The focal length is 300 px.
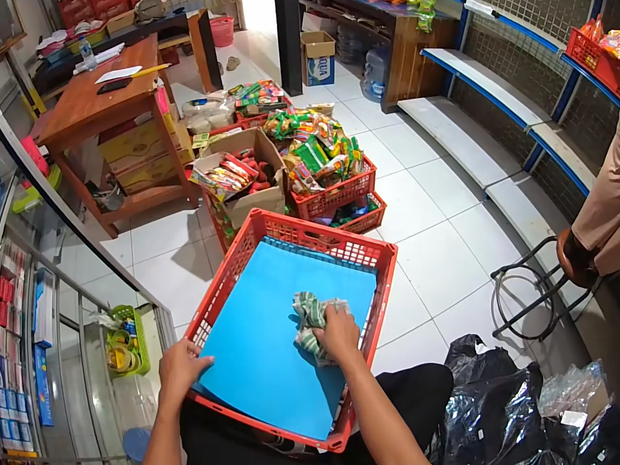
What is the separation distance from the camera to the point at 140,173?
4.264 feet

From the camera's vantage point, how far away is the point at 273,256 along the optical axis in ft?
2.37

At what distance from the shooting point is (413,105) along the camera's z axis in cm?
185.0

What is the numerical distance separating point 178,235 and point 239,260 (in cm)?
90.0

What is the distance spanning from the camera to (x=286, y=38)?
5.701 feet

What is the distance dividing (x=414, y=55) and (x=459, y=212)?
3.609ft

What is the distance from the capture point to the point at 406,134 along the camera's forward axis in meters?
1.89

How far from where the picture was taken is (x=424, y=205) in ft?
4.95

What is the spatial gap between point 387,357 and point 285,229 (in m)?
0.69

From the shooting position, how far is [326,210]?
4.064ft

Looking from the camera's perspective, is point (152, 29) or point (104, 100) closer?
point (104, 100)

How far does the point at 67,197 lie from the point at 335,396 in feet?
6.19

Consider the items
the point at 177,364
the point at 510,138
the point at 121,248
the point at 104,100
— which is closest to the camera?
the point at 177,364

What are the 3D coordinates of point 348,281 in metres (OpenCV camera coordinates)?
(0.091, 0.114, 0.697)

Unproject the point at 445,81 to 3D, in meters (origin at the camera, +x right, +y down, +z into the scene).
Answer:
(0.995, -1.073, 1.802)

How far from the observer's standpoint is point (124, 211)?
135.8cm

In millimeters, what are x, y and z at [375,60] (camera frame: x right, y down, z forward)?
(466, -1159, 1767)

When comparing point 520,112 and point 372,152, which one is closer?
point 520,112

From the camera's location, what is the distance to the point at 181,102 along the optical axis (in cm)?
200.6

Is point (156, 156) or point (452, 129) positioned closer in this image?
point (156, 156)

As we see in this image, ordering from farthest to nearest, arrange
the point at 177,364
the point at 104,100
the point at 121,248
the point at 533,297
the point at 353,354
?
the point at 121,248 > the point at 533,297 > the point at 104,100 > the point at 353,354 > the point at 177,364

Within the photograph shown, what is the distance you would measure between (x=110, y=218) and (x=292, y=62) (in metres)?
1.58

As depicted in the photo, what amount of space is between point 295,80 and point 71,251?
1.95 metres
